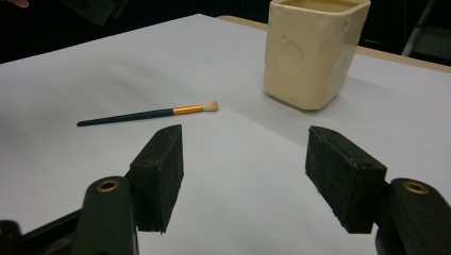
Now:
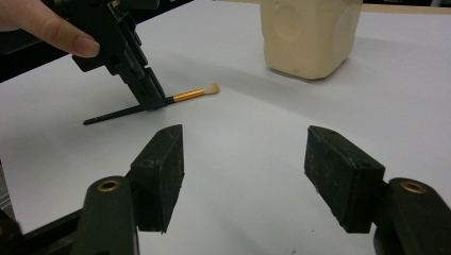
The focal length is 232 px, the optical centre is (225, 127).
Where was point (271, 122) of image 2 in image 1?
[267, 146]
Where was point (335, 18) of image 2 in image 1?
[333, 60]
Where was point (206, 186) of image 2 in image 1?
[203, 202]
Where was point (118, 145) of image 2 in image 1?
[114, 150]
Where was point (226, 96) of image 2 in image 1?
[224, 114]
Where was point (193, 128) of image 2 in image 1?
[191, 139]
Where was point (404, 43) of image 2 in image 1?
[386, 87]
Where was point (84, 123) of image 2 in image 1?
[78, 125]
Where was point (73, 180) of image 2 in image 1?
[65, 182]
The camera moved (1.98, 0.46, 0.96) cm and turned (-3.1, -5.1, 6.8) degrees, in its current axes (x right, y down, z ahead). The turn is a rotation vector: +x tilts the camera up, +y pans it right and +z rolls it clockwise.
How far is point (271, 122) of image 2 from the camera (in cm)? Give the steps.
In image 1: (267, 146)
Lens distortion: small
Corrected for the turn = (267, 146) rotated by (3.1, 5.1, -6.8) degrees = (290, 127)
Parallax in x = 290 − 271 = 19 px
Pixels from centre = 290 − 225 = 65 px
Depth = (focal length × move right − pixels from centre × move ahead) / parallax = (232 × 1.98 − 65 × 0.96) / 19 = (459.36 − 62.4) / 19 = 396.96 / 19 = 20.9 cm
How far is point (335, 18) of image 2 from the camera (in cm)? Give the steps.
In image 1: (333, 60)
Lens distortion: small
Corrected for the turn = (333, 60) rotated by (3.1, 5.1, -6.8) degrees = (351, 28)
Parallax in x = 351 − 335 = 16 px
Pixels from centre = 351 − 225 = 126 px
Depth = (focal length × move right − pixels from centre × move ahead) / parallax = (232 × 1.98 − 126 × 0.96) / 16 = (459.36 − 120.96) / 16 = 338.4 / 16 = 21.1 cm
